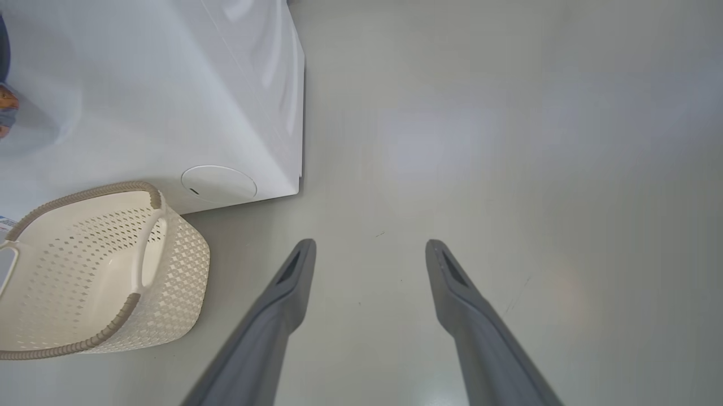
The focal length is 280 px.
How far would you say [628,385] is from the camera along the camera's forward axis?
0.290 m

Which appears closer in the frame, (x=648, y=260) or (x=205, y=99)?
(x=205, y=99)

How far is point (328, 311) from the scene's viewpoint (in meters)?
0.394

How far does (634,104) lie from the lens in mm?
471

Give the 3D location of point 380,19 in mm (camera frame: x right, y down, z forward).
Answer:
(52, -493, 738)

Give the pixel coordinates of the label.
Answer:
(6, 221)

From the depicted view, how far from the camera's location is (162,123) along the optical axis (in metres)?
0.322

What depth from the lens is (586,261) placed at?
1.189 ft

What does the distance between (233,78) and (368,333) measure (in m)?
0.358

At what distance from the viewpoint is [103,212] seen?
1.424ft

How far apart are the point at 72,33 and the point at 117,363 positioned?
0.467 meters

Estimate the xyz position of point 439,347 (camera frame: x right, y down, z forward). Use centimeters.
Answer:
(9.8, 18.3, 34.7)

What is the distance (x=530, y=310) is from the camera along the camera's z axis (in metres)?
0.348

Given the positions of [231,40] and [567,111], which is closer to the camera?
[231,40]

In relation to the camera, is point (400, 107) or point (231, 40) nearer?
point (231, 40)

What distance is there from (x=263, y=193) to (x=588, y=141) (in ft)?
1.818

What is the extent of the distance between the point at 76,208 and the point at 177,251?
206 millimetres

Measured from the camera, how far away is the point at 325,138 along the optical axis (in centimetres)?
56.5
